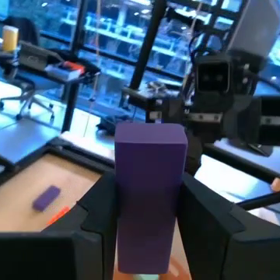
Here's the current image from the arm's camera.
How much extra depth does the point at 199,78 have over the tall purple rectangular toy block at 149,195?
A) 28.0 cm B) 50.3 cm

A)

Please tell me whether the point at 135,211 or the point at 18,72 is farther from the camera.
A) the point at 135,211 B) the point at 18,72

B)

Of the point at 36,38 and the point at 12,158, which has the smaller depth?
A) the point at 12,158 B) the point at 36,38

A)

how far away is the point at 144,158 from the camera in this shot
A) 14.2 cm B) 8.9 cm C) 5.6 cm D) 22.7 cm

B)

